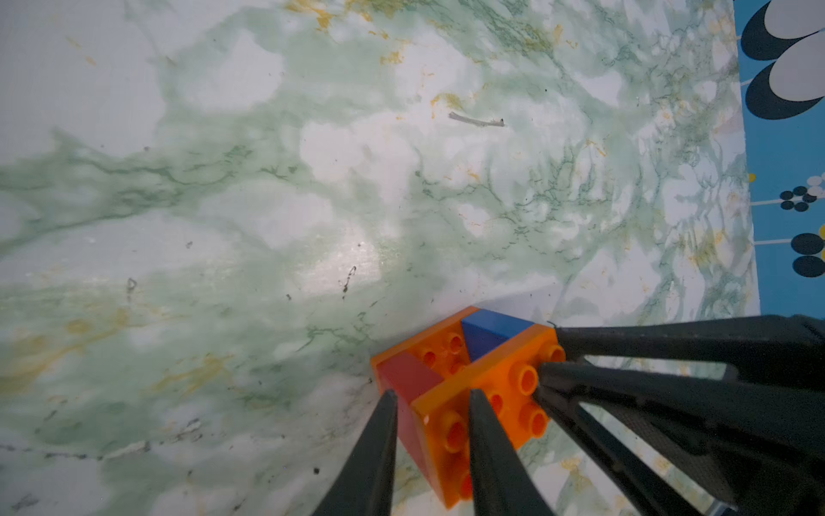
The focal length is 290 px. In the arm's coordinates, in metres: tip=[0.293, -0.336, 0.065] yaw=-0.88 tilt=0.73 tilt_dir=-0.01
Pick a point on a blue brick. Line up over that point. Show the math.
Blue brick: at (488, 327)
Where the gripper would land: (426, 405)
Offset right in the image ≈ 0.046 m
Offset up in the image ≈ 0.016 m
Image right, in the arm's axes = (cos(yaw), sin(yaw)) = (cos(-0.88), sin(-0.88)) = (0.637, -0.771)
Image up, in the arm's axes = (-sin(yaw), cos(yaw)) = (0.771, 0.637)
Move = offset right × image right + offset up × image up = 0.046 × (0.637, -0.771) + 0.016 × (0.771, 0.637) = (0.042, -0.025) m
Target = tip + move = (0.293, -0.336) + (0.042, -0.025) = (0.335, -0.361) m
Distance to move = √(0.042² + (-0.025)²) = 0.049 m
Lined up before the move (within 0.02 m)? 0.049 ≥ 0.02, so no
